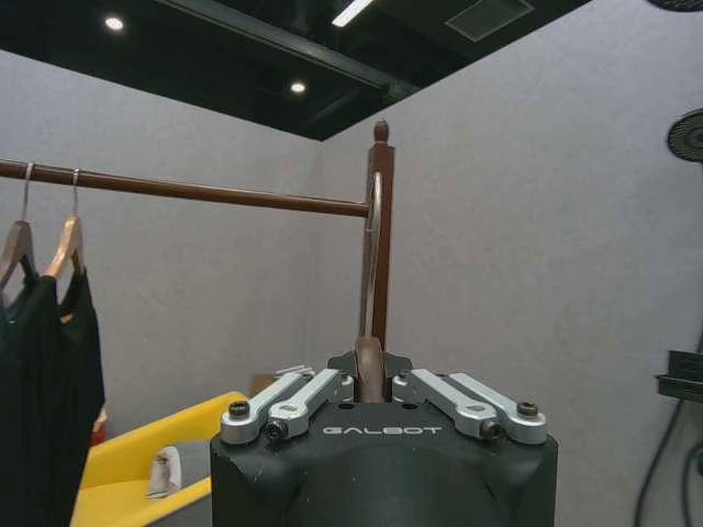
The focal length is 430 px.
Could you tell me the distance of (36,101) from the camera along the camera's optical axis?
73.17 inches

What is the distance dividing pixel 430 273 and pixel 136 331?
4.713ft

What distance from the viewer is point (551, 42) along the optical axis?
1.319 m

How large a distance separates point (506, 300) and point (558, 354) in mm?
228

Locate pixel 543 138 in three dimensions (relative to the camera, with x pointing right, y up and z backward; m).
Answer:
(0.599, 0.392, -1.314)

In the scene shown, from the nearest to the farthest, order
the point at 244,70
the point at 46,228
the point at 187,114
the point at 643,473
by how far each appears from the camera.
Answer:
the point at 643,473, the point at 46,228, the point at 187,114, the point at 244,70

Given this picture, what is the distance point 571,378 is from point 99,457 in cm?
152.3

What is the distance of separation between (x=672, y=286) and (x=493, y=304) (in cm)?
49.8

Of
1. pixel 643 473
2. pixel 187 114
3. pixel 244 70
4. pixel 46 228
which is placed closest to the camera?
pixel 643 473

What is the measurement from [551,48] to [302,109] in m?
3.262

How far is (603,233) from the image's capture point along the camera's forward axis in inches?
45.12

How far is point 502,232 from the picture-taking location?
1402 mm

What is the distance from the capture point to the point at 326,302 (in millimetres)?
2311

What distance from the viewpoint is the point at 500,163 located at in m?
1.435

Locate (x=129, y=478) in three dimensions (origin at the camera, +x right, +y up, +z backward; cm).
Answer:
(-77.6, -75.3, -150.8)

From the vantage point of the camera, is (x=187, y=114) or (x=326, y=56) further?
(x=326, y=56)

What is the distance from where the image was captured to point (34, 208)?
1.798 metres

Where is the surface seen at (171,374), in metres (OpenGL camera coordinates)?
(-0.890, -0.550, -2.159)

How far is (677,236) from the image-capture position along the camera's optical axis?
100.9cm

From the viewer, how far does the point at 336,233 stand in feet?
7.318

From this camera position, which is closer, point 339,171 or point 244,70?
point 339,171

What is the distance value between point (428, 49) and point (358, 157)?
205.8 cm
